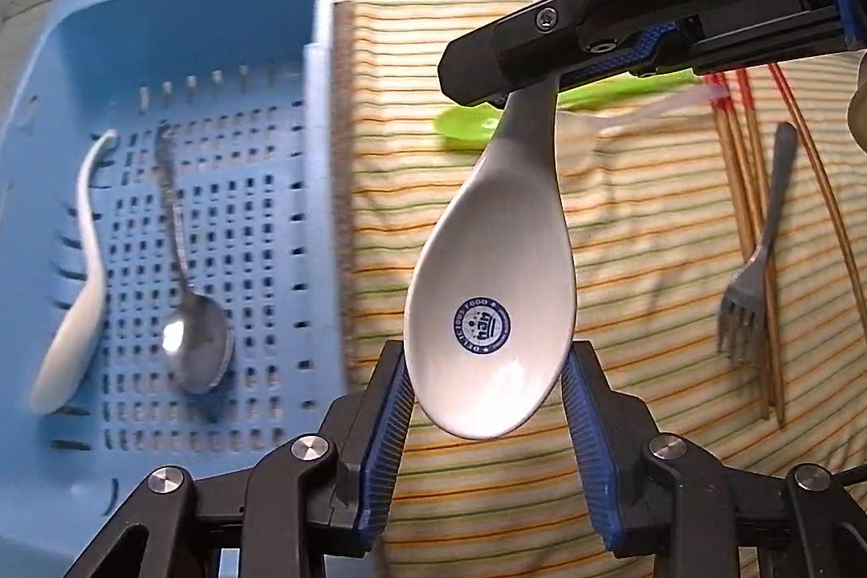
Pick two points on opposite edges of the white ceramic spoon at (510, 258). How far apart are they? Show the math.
Physical span ≈ 3.7 cm
Endpoints: (420, 255), (572, 261)
Span in pixels = √((572 − 420)² + (261 − 255)²) = 152 px
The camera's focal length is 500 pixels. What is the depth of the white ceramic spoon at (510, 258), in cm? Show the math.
Distance from the camera = focal length × physical span ÷ span in pixels = 500 × 3.7 ÷ 152 = 12.2 cm
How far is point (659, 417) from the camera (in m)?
0.185
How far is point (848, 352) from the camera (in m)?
0.210
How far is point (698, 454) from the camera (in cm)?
7.2
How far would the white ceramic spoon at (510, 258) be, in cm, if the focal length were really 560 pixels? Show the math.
Distance from the camera = focal length × physical span ÷ span in pixels = 560 × 3.7 ÷ 152 = 13.6 cm
